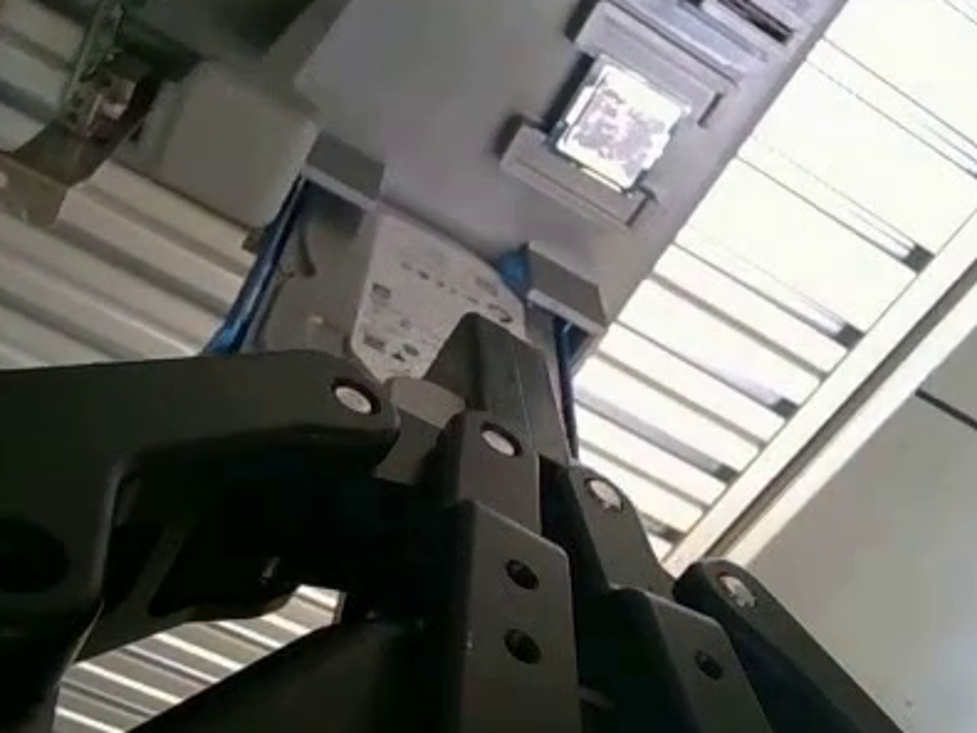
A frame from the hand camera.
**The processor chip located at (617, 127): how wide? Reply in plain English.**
I'd say 1.4 inches.

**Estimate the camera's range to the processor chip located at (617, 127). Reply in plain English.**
13.0 inches or so.

